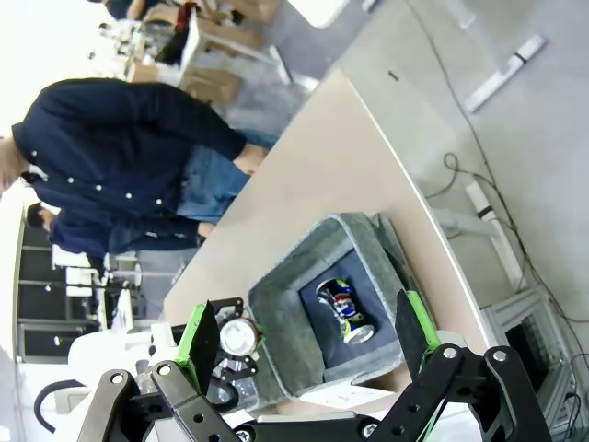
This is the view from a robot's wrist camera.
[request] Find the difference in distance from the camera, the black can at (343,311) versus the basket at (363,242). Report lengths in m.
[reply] How much farther the black can at (343,311) is than the basket at (363,242) from the camera: 0.089 meters.
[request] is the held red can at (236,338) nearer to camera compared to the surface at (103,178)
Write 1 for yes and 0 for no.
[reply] 1
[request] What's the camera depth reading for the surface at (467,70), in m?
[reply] The estimated depth of the surface at (467,70) from the camera is 1.207 meters.
